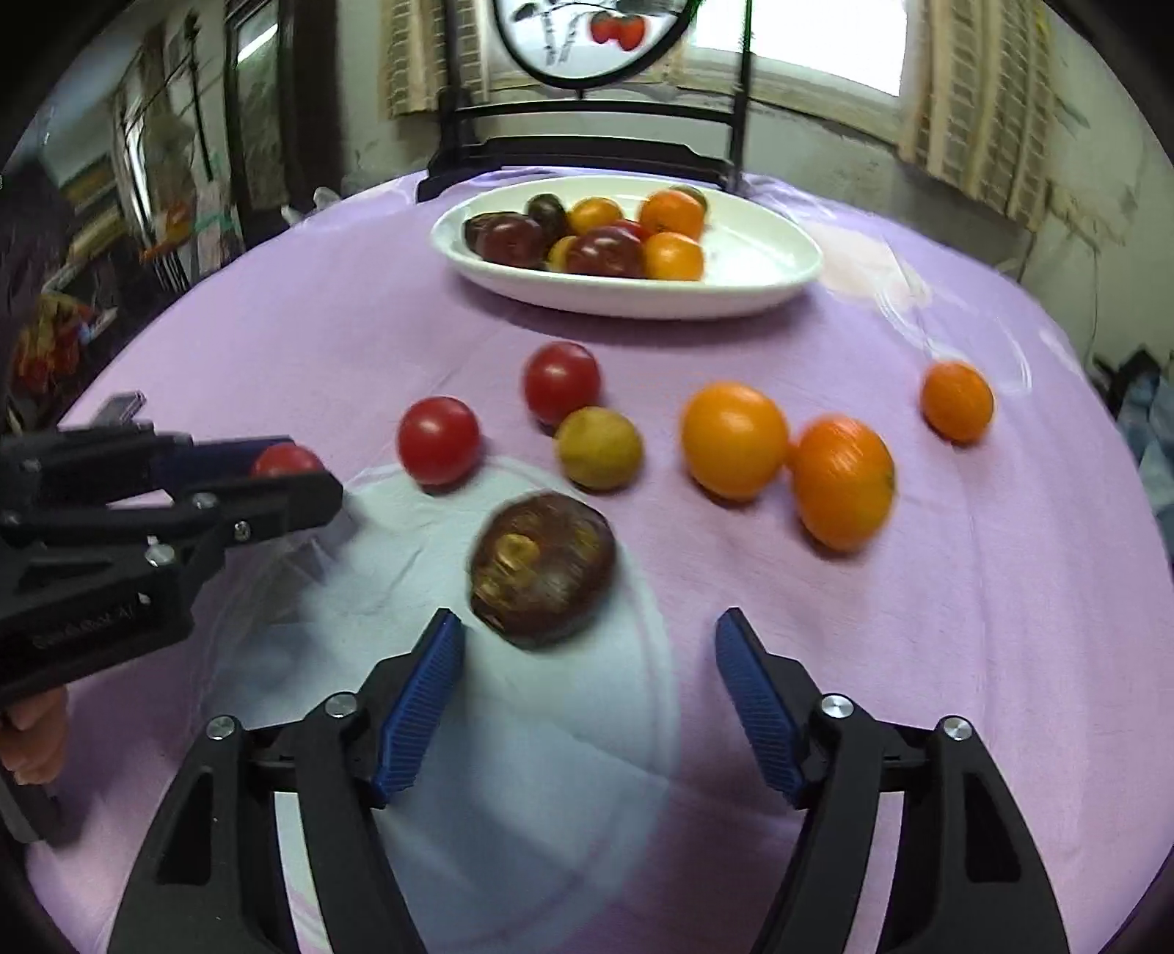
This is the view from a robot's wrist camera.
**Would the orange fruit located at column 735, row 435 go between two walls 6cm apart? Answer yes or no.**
Yes

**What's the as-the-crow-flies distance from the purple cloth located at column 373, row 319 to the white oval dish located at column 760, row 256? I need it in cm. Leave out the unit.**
26.1

